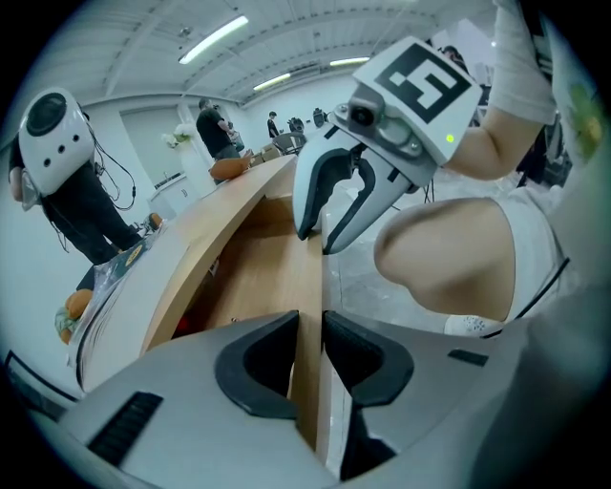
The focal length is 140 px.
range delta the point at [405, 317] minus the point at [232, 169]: -13.7 centimetres.
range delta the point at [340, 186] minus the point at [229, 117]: -193.7 centimetres.
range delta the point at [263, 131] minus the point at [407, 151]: 424.0 centimetres.
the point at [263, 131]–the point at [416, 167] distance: 605.7 centimetres.
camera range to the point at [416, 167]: 9.3 centimetres.
